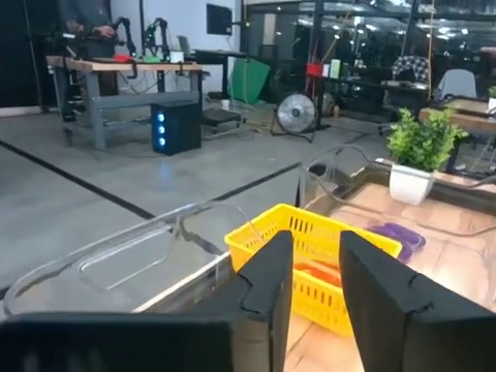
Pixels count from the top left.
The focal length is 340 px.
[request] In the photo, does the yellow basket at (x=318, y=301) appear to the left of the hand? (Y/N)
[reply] N
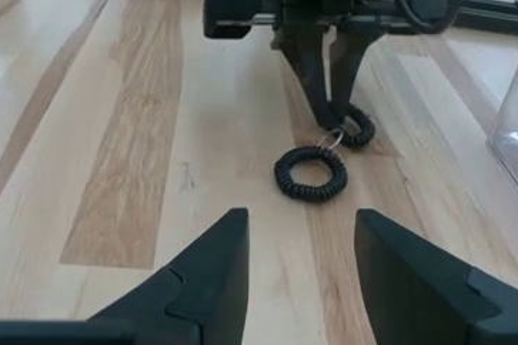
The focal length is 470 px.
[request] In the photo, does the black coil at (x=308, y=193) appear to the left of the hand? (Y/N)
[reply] N
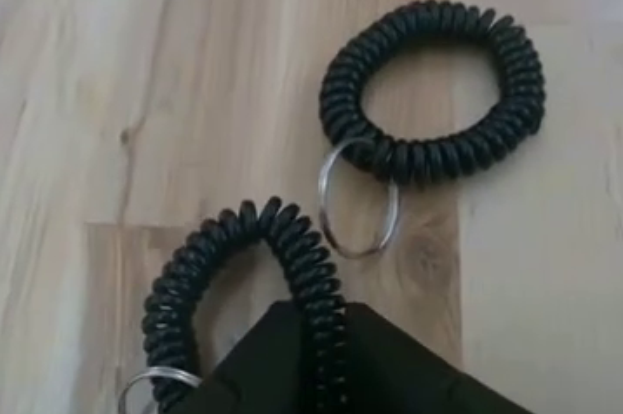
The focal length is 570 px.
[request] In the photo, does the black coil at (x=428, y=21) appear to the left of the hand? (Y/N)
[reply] N
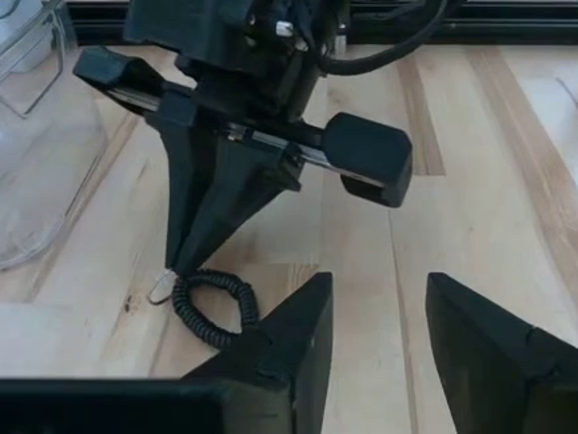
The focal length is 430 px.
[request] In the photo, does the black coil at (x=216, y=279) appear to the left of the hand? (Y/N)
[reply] Y
